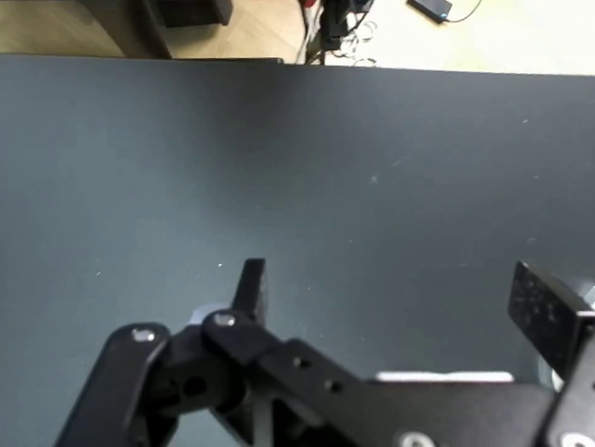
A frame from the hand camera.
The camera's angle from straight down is 11°.
